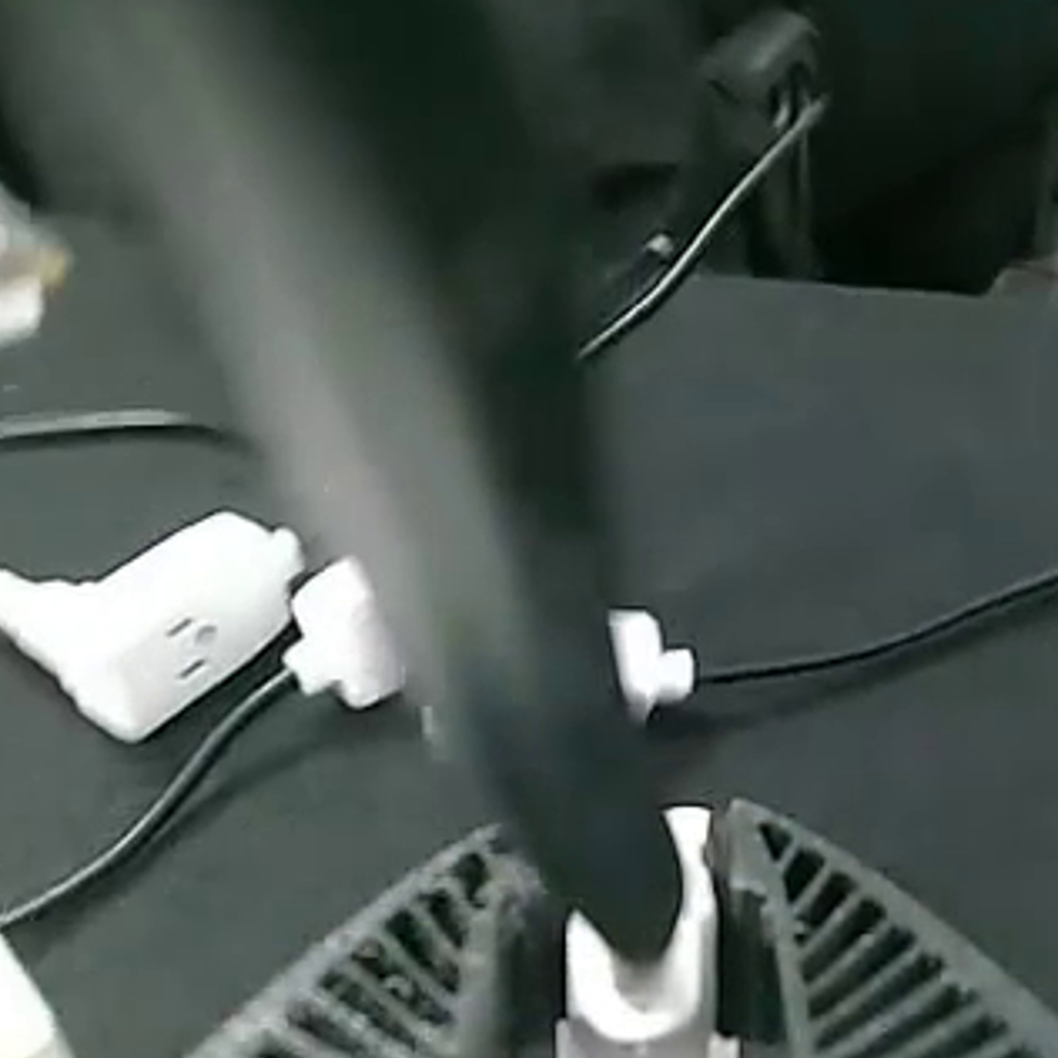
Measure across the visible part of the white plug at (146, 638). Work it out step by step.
Real span ≈ 3.4 cm
Endpoints: (130, 564), (165, 720)
Span in pixels = √((165 − 130)² + (720 − 564)²) = 160 px
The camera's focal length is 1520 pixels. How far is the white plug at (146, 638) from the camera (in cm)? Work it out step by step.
Distance from the camera = focal length × real span ÷ span in pixels = 1520 × 3.4 ÷ 160 = 32.3 cm
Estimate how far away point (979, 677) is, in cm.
32.5
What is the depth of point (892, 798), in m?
0.305
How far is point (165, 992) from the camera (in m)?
0.284
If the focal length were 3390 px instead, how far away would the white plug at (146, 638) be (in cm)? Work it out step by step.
Distance from the camera = focal length × real span ÷ span in pixels = 3390 × 3.4 ÷ 160 = 72.0 cm
